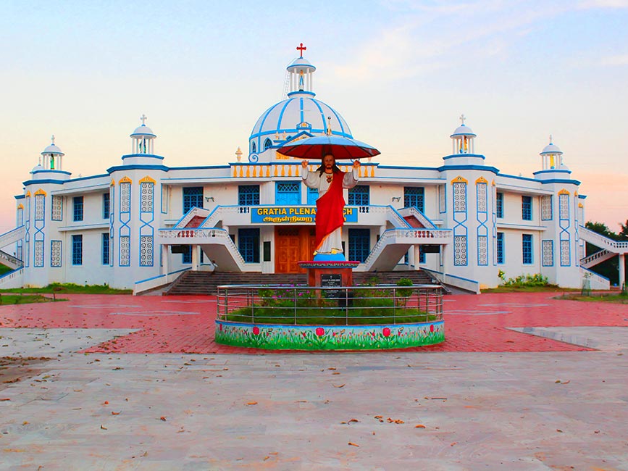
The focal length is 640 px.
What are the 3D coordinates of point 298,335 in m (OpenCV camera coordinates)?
(-0.28, 1.80, 11.61)

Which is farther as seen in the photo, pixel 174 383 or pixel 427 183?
pixel 427 183

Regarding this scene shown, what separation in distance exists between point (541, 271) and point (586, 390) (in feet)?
113

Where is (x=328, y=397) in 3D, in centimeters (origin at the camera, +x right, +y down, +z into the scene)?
(17, 188, 746)

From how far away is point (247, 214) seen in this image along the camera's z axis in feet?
116

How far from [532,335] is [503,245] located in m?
26.4

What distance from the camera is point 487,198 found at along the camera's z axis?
37.3 m

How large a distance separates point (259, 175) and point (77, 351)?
2627 cm

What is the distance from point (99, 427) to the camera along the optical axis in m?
6.09

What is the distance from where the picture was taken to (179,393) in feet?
25.2

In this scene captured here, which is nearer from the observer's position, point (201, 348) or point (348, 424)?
point (348, 424)

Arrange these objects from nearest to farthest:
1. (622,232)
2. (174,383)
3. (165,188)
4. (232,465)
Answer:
(232,465), (174,383), (165,188), (622,232)

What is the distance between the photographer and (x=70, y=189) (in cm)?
4024

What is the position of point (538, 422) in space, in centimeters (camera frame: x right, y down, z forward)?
(219, 183, 630)

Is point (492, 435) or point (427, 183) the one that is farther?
point (427, 183)

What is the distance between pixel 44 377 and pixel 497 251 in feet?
111

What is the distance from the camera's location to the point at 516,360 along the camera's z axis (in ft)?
33.8

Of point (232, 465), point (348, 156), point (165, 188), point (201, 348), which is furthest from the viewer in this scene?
point (165, 188)

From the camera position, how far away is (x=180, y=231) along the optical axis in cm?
3288

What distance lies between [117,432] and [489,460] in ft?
10.9

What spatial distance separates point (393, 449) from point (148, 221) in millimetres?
32819

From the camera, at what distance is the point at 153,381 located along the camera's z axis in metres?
8.46

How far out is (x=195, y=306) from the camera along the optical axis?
2360 centimetres
